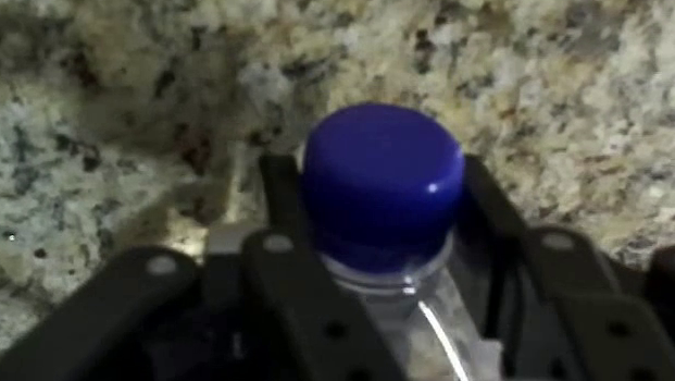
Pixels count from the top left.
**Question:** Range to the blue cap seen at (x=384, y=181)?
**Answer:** 0.143 m

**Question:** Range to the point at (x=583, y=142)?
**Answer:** 0.203 m

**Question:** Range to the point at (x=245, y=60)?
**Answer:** 0.173 m

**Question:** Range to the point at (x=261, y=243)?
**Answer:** 0.127 m

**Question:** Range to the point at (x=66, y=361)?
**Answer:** 0.096 m

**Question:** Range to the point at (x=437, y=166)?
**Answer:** 0.147 m

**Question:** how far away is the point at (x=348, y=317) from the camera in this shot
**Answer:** 0.102 m

